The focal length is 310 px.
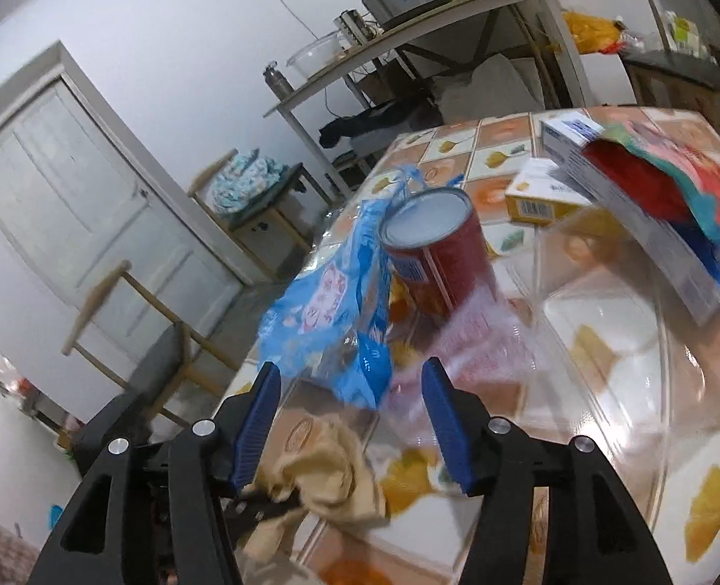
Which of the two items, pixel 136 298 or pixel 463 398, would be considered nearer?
pixel 463 398

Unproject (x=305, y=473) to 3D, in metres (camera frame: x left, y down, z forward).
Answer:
(0.034, 0.116, 0.172)

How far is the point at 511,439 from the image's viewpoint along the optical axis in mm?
70

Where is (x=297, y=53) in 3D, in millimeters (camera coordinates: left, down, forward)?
(248, -986, 978)

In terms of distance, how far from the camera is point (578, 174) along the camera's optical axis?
199mm

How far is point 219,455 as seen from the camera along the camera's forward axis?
67mm

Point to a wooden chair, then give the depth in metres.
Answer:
(161, 363), 0.764 metres

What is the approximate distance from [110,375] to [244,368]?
98.2 cm

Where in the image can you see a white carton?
[628,210]

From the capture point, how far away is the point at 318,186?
1531 mm

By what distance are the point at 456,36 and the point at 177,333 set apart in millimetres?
1999

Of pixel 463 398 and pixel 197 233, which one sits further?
pixel 197 233

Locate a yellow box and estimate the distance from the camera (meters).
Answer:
(542, 195), 0.231 meters

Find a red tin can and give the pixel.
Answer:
[437,256]

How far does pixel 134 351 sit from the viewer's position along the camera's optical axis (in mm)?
1431

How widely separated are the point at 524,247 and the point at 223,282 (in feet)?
6.284

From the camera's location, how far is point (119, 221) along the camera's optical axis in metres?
1.338

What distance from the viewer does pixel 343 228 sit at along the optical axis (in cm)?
46.0

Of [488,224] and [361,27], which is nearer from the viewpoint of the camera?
[488,224]

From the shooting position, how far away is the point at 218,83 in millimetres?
1384

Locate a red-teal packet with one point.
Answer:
(678, 175)

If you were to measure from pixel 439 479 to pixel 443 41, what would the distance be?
6.573 feet
